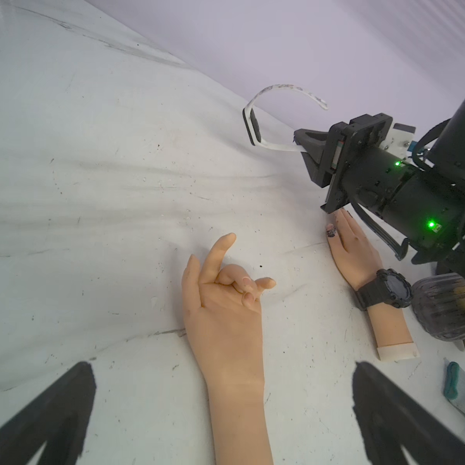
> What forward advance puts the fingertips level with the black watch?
221 mm.
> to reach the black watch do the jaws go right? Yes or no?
Yes.
